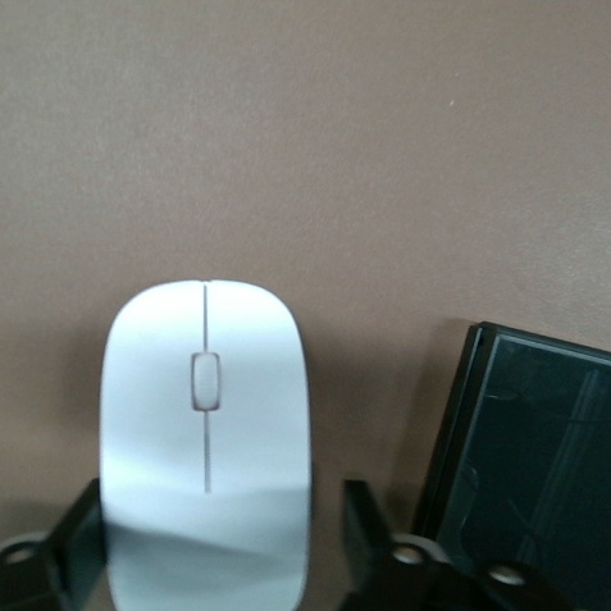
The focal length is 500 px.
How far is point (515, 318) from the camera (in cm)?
16.6
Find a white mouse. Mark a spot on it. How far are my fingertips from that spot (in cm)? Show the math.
Where the fingertips would meet: at (229, 500), depth ≈ 16.4 cm
White mouse: at (206, 415), depth ≈ 14.0 cm
Forward = object depth − fingertip depth = 14.0 − 16.4 = -2.4 cm
Right of the fingertips ≈ -0.5 cm
Down from the fingertips ≈ -3.3 cm
Distance = √(forward² + right² + down²) = √((-2.4)² + (-0.5)² + (-3.3)²) = 4.1 cm
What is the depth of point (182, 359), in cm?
14.1
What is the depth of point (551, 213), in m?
0.163
